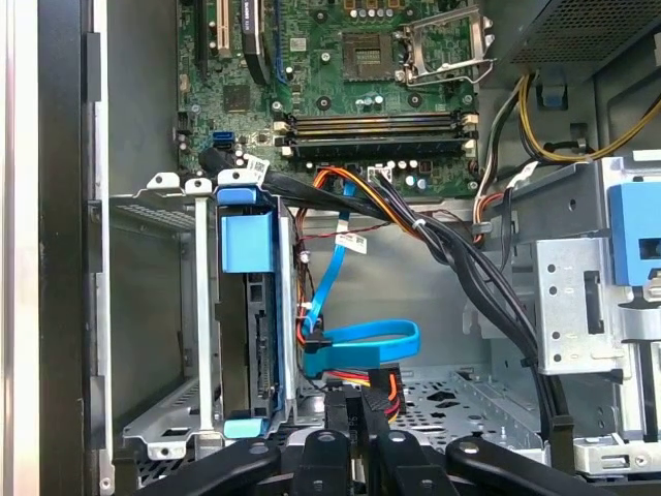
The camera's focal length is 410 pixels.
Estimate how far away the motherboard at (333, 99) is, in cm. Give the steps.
True size ≈ 24.3 cm
Endpoints: (179, 99), (475, 99)
Apparent size = 475 - 179 = 296 px
Distance from the camera = focal length × true size / apparent size = 410 × 24.3 / 296 = 33.7 cm
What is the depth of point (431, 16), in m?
0.339
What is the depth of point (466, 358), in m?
0.342
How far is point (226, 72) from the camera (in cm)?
33.6
